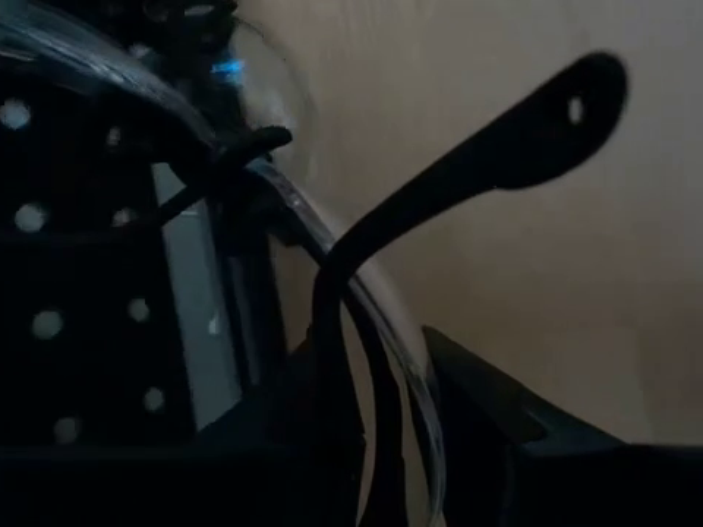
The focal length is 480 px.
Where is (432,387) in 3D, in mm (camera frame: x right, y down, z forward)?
(16, 25, 94)

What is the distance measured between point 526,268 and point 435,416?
3.06 inches

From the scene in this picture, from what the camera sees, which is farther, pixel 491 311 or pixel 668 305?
pixel 491 311

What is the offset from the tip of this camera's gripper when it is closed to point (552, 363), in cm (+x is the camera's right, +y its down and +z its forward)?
(5.8, 1.2, 4.3)

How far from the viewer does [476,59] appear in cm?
15.7

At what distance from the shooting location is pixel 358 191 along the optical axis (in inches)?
7.15

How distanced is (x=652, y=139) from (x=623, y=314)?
0.051m

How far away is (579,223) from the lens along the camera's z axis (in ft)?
0.479

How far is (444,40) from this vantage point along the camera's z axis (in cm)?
16.2

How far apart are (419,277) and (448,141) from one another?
48mm

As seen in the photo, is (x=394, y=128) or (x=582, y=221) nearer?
(x=582, y=221)

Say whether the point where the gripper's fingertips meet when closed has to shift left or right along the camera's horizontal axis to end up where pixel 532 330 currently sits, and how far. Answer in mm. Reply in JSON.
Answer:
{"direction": "right", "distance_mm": 52}

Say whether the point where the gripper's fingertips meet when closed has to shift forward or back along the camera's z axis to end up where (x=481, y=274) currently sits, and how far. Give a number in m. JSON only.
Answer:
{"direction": "forward", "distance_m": 0.052}

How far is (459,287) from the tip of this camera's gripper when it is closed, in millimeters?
65

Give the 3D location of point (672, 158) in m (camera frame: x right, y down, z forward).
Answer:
(0.089, -0.029, 0.134)

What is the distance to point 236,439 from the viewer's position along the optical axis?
59mm

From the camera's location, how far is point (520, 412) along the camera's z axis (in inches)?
2.64

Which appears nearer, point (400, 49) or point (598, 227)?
point (598, 227)

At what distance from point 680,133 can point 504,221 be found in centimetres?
5.2

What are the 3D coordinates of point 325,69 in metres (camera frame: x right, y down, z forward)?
(-0.010, -0.076, 0.185)

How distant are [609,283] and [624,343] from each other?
18 mm

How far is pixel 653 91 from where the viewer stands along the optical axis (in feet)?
0.443

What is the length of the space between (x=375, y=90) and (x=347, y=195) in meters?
0.040

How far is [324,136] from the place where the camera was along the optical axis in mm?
186

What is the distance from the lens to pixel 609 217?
0.466ft
